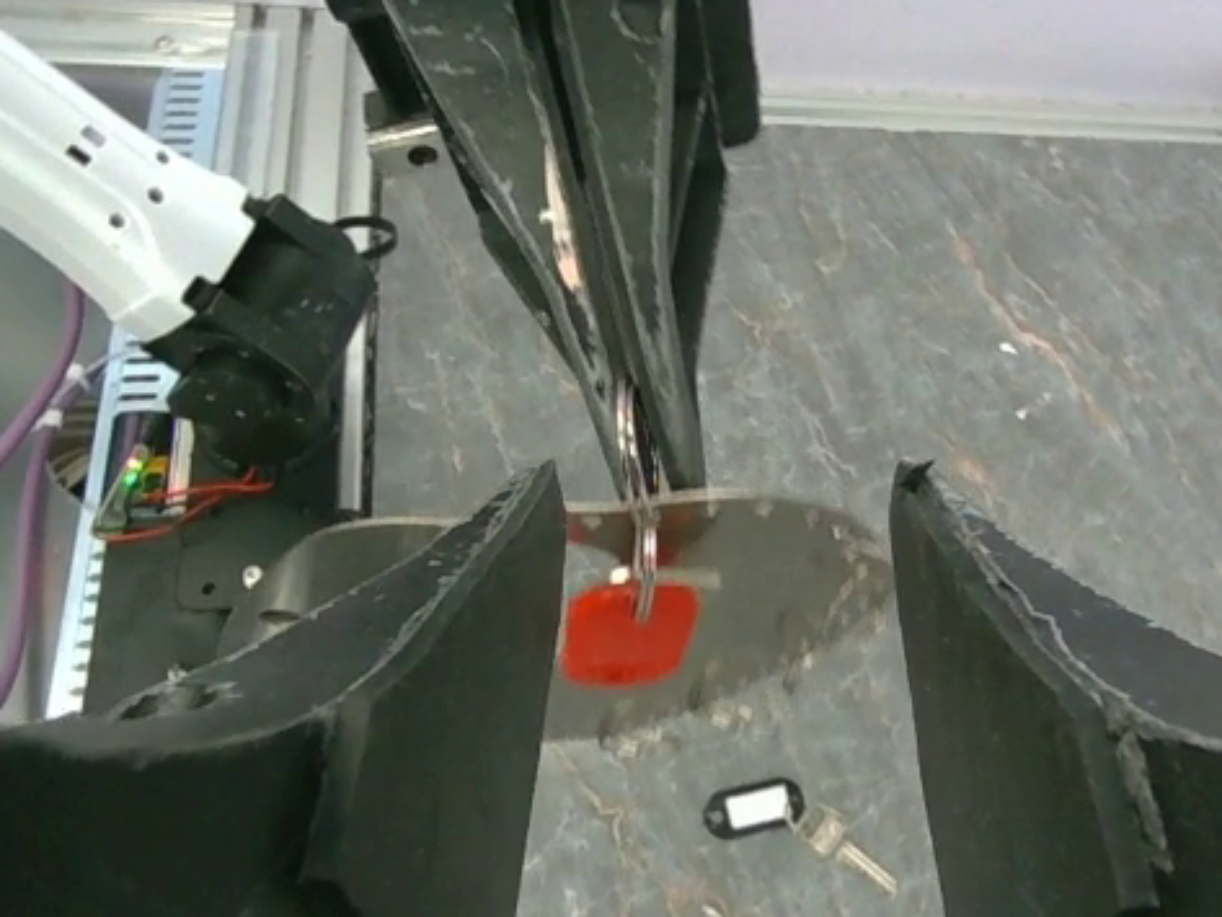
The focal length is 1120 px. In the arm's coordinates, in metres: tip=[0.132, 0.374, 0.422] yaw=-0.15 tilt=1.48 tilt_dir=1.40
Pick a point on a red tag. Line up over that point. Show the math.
Red tag: pixel (618, 649)
Going straight down, the gripper lands at: (672, 608)
Offset right in the image ~ -0.008 m
Offset up in the image ~ -0.003 m
Image right, in the arm's axes = (cos(yaw), sin(yaw)) = (cos(-0.15), sin(-0.15)) = (0.989, -0.149)
Image up, in the arm's axes = (-sin(yaw), cos(yaw)) = (0.149, 0.989)
Move = offset right * image right + offset up * image up = -0.008 * (0.989, -0.149) + (-0.003) * (0.149, 0.989) = (-0.008, -0.002) m
New position = tip + move = (0.132, 0.374) + (-0.008, -0.002) = (0.124, 0.372) m
Distance to move = sqrt((-0.008)**2 + (-0.002)**2) = 0.008 m
Lined up to begin with (within 0.02 m)? 0.008 < 0.02, so yes
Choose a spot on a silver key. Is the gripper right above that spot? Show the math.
Silver key: pixel (822, 830)
Going straight down, the gripper lands at: (672, 608)
Offset right in the image ~ 0.131 m
Offset up in the image ~ 0.041 m (measured parallel to the ground, though from here the point appears below the landing spot)
Image right, in the arm's axes = (cos(yaw), sin(yaw)) = (cos(-0.15), sin(-0.15)) = (0.989, -0.149)
Image up, in the arm's axes = (-sin(yaw), cos(yaw)) = (0.149, 0.989)
Move = offset right * image right + offset up * image up = 0.131 * (0.989, -0.149) + 0.041 * (0.149, 0.989) = (0.136, 0.021) m
New position = tip + move = (0.132, 0.374) + (0.136, 0.021) = (0.268, 0.395) m
Distance to move = sqrt(0.136**2 + 0.021**2) = 0.138 m
Lined up (within 0.02 m)? 0.138 >= 0.02, so no
